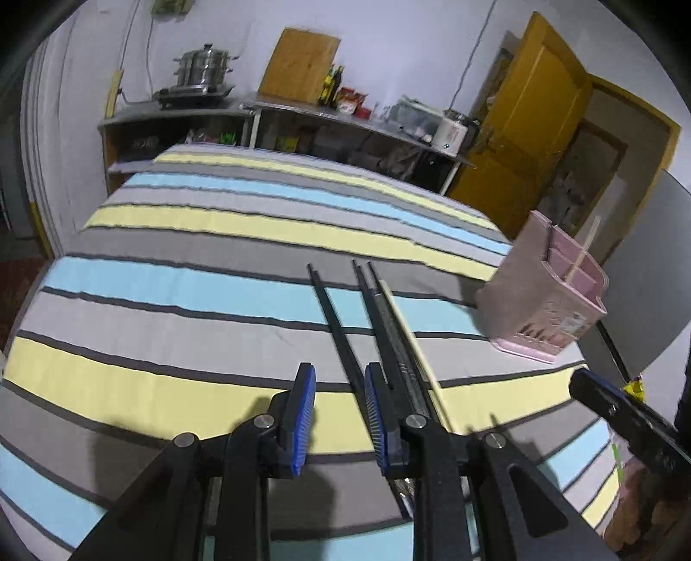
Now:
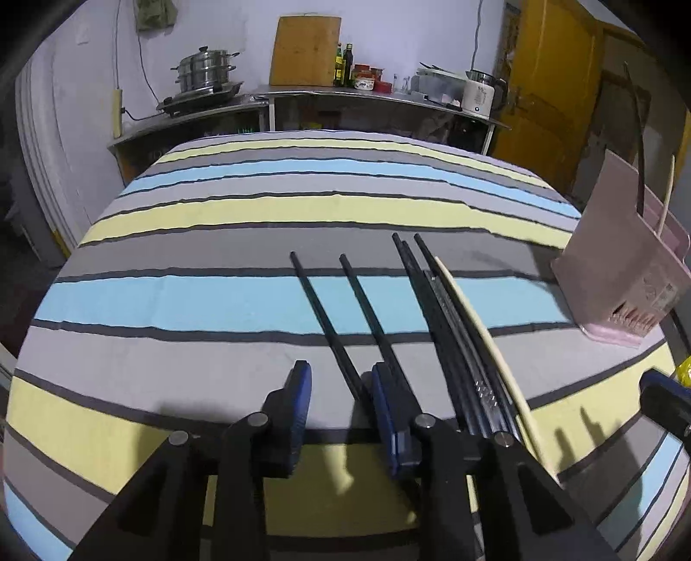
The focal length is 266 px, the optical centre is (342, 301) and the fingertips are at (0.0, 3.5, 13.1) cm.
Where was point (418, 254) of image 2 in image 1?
[369, 276]
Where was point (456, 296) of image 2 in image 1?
[392, 308]
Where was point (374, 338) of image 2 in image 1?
[329, 328]
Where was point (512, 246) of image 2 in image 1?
[443, 276]
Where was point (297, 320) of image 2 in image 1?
[284, 312]
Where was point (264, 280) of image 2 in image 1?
[258, 282]
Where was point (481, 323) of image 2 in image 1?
[408, 327]
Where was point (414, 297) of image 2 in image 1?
[363, 305]
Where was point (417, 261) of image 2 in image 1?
[368, 281]
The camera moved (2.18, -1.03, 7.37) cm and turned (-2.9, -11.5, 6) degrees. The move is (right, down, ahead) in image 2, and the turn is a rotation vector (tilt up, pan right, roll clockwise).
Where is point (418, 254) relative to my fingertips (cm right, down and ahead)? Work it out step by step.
In image 1: (369, 276)
Lens distortion: small
Corrected for the turn = (369, 276) rotated by (2.9, 11.5, -6) degrees = (421, 255)
Disparity in x = 421 − 418 = 3 px, too small to triangulate
Depth by eye ≈ 19.2 cm
Right of the camera ≈ 5.7 cm
Down from the camera ≈ -3.6 cm
From the fingertips = (right, down, depth) − fingertips = (5.7, -3.6, 19.2) − (0.0, 3.5, 13.1) = (5.7, -7.1, 6.1) cm
Between the fingers? no
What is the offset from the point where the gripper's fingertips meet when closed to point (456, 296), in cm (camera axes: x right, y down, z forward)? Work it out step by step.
In image 1: (392, 308)
Lens distortion: small
Corrected for the turn = (392, 308) rotated by (2.9, 11.5, -6) degrees = (450, 286)
Disparity in y = 286 − 296 = -10 px
Pixels from centre = 286 − 301 = -15 px
Depth = (focal length × move down − pixels from centre × move ahead) / disparity = (266 × (-1.03) − (-15) × 7.37) / (-10) = (-273.98 − (-110.55)) / (-10) = -163.43 / (-10) = 16.3 cm
Right of the camera ≈ 7.5 cm
Down from the camera ≈ -0.3 cm
From the fingertips = (right, down, depth) − fingertips = (7.5, -0.3, 16.3) − (0.0, 3.5, 13.1) = (7.5, -3.8, 3.2) cm
Between the fingers? no
